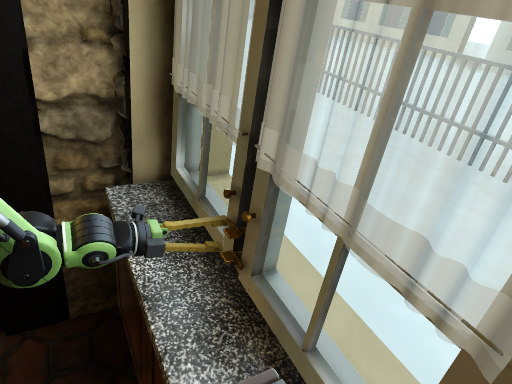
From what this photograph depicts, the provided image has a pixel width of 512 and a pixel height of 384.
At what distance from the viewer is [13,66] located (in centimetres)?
94.3

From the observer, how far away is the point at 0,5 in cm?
87.2

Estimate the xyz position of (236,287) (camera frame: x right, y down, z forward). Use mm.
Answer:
(-49, 240, 890)

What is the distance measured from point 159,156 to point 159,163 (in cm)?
2.7

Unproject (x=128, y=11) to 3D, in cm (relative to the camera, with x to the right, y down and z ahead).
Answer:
(-35.6, -50.4, 98.7)

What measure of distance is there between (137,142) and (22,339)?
89.4cm

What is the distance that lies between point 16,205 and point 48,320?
54.6 centimetres

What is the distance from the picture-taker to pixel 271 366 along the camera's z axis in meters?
0.715

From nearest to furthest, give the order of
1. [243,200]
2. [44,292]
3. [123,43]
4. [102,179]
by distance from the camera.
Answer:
[243,200] < [123,43] < [102,179] < [44,292]

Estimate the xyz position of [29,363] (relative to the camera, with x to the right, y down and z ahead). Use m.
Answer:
(-0.814, 0.616, 1.271)

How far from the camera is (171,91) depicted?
1.154m

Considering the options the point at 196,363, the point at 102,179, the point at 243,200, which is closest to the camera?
the point at 196,363

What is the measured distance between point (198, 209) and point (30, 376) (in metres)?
0.875

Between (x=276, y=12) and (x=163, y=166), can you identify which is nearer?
(x=276, y=12)

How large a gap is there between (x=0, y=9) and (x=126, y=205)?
0.597 metres

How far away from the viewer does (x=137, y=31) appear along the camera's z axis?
1020mm

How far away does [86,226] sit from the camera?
618 millimetres

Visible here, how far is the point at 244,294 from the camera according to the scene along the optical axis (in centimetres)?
87.4

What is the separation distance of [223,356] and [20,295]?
975 mm

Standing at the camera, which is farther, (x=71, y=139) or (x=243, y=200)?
(x=71, y=139)

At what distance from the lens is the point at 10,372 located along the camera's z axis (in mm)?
1235

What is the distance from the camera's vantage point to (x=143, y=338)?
0.986 meters

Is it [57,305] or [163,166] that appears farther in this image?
[57,305]
